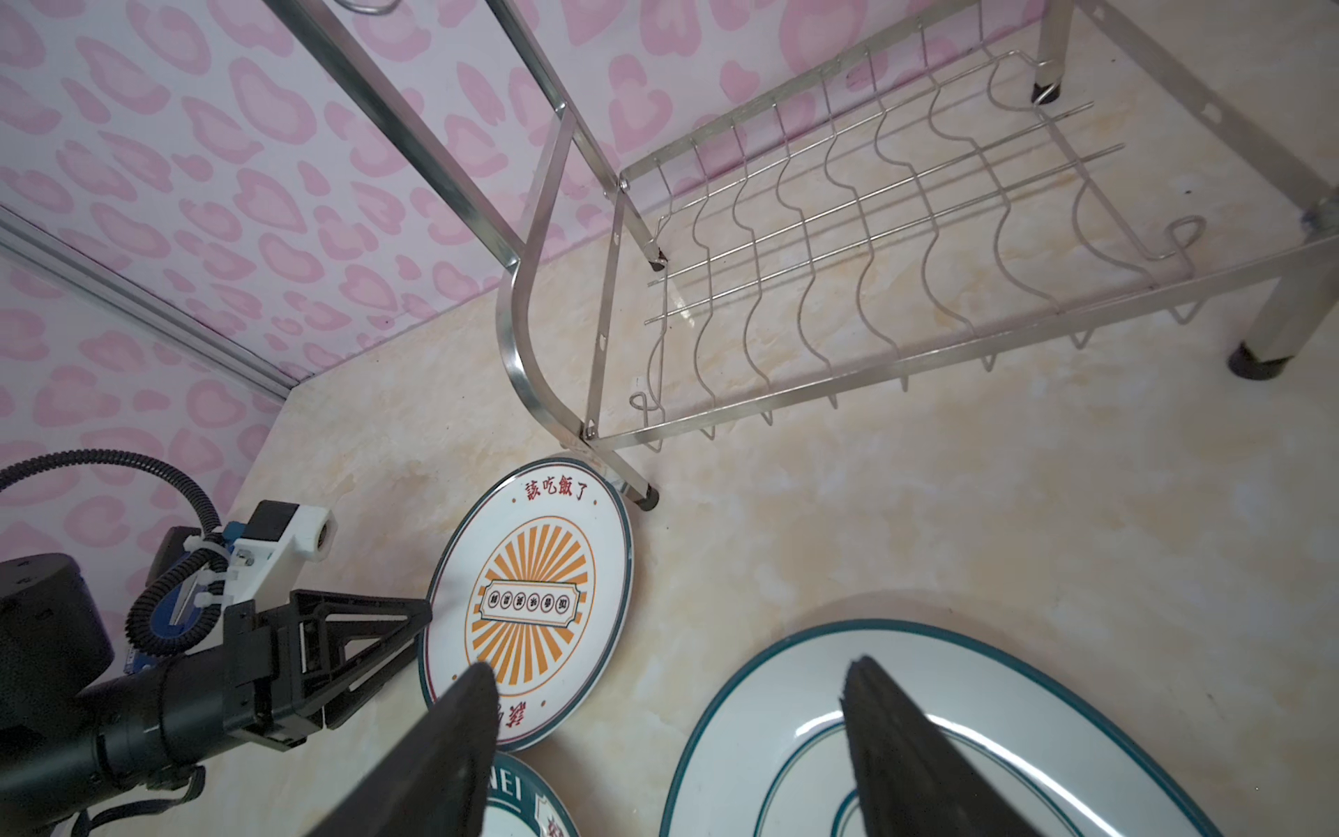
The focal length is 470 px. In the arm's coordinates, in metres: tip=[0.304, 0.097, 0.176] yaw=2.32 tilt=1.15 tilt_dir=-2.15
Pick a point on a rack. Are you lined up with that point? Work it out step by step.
Rack: pixel (918, 216)
Spot straight below the gripper: (831, 737)
Error right in the image ≈ 0.122 m
Error up in the image ≈ 0.292 m
Image right, in the arm's axes = (cos(yaw), sin(yaw)) = (cos(2.32), sin(2.32)) = (-0.681, 0.732)
Image up, in the arm's axes = (-sin(yaw), cos(yaw)) = (-0.732, -0.681)
Move = error right × image right + error up × image up = 0.122 × (-0.681, 0.732) + 0.292 × (-0.732, -0.681) = (-0.297, -0.110) m
New position = tip + move = (0.304, 0.097) + (-0.297, -0.110) = (0.007, -0.013) m
Length of the move = √((-0.297)² + (-0.110)²) = 0.317 m
Lined up (within 0.02 m)? 0.317 ≥ 0.02, so no
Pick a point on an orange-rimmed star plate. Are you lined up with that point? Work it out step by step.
Orange-rimmed star plate: pixel (532, 579)
Spot straight below the gripper: (831, 737)
Error right in the image ≈ -0.190 m
Error up in the image ≈ 0.096 m
Image right, in the arm's axes = (cos(yaw), sin(yaw)) = (cos(2.32), sin(2.32)) = (-0.681, 0.732)
Image up, in the arm's axes = (-sin(yaw), cos(yaw)) = (-0.732, -0.681)
Move = error right × image right + error up × image up = -0.190 × (-0.681, 0.732) + 0.096 × (-0.732, -0.681) = (0.059, -0.204) m
New position = tip + move = (0.304, 0.097) + (0.059, -0.204) = (0.363, -0.107) m
Length of the move = √(0.059² + (-0.204)²) = 0.212 m
Lined up (within 0.02 m)? 0.212 ≥ 0.02, so no
